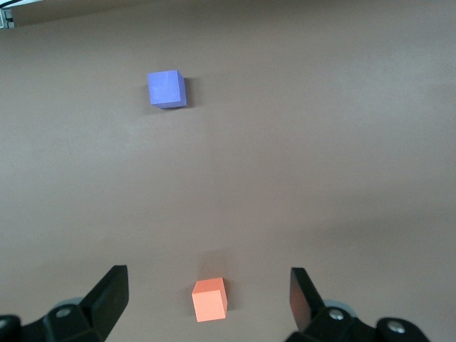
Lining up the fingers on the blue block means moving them 4.2 in to the left and 7.2 in up.
